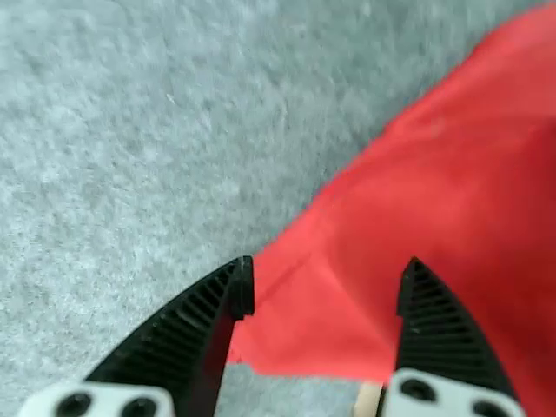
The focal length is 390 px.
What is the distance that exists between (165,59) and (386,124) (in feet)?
0.390

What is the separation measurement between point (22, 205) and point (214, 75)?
0.127 meters

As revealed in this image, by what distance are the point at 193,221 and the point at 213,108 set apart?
0.211ft

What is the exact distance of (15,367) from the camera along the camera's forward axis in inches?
9.80

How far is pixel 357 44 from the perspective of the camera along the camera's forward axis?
0.200 metres

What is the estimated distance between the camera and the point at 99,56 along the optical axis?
195 millimetres

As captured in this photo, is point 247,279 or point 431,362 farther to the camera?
point 247,279

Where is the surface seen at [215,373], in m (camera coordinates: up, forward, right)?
(-0.042, 0.098, -0.013)

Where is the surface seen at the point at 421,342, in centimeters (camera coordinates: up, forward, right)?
(-3.2, 9.0, 3.5)

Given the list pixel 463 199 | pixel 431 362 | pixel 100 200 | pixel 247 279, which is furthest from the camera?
pixel 100 200

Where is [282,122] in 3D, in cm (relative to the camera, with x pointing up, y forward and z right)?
(4.3, 20.9, 0.8)

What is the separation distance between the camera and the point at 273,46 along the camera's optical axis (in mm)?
198

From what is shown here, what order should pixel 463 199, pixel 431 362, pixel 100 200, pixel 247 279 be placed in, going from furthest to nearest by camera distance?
pixel 100 200 > pixel 463 199 > pixel 247 279 > pixel 431 362

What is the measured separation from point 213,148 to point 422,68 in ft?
0.382

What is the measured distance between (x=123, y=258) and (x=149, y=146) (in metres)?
0.068

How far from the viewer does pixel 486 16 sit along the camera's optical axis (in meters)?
0.200

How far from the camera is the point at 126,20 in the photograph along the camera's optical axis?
191 mm

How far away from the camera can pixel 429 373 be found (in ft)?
0.266

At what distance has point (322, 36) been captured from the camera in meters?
0.198

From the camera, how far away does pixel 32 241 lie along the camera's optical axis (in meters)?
0.224

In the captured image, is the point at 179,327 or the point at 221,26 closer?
the point at 179,327

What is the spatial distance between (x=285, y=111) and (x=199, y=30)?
58 millimetres
